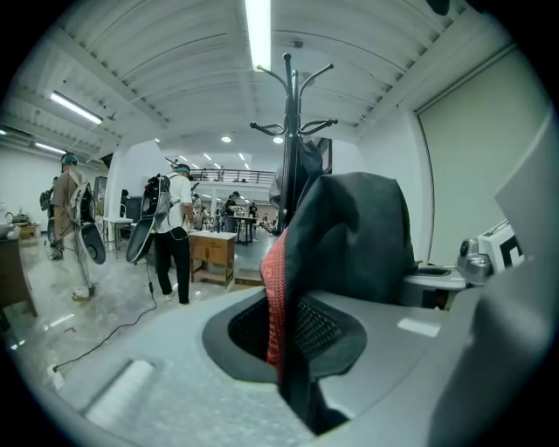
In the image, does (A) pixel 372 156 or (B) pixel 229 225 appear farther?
(B) pixel 229 225

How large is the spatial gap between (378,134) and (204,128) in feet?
10.464

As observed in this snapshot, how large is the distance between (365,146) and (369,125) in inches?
14.71

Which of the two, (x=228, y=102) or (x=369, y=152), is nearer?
(x=228, y=102)

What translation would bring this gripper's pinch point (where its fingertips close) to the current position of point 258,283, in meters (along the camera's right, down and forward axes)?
(-0.305, 0.842, 1.658)

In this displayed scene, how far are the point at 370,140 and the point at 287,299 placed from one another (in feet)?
8.720

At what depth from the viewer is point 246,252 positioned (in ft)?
9.454

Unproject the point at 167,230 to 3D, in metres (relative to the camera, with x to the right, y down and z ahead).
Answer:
(-1.167, 0.097, 1.138)

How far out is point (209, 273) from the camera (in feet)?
6.210

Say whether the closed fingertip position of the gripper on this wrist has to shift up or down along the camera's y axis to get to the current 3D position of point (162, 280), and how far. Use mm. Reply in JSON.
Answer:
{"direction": "down", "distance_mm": 672}

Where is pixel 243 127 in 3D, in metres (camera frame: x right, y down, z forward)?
(-0.700, -1.849, 2.227)

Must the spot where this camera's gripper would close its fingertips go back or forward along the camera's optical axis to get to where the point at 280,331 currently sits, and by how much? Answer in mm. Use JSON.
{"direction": "back", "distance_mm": 30}

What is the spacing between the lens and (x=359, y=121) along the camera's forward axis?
1839mm

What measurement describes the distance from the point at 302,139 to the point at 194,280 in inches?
91.79

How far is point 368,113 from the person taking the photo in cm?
157.6

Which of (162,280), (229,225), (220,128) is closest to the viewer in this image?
(162,280)

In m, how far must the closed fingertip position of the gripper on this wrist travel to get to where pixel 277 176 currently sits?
0.414

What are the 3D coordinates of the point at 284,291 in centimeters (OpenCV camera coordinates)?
(0.4, 4.6, 8.1)

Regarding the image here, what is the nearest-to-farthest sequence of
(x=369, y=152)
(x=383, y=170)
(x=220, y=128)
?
(x=383, y=170), (x=369, y=152), (x=220, y=128)

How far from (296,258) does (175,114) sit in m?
3.168

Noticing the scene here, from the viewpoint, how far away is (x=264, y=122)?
2048 mm

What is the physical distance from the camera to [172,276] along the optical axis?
1.707 m

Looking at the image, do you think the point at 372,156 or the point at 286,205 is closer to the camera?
the point at 286,205

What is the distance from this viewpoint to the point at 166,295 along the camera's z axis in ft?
3.984

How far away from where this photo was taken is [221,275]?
187.5 centimetres

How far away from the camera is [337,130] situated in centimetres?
205.8

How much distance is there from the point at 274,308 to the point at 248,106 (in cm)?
254.8
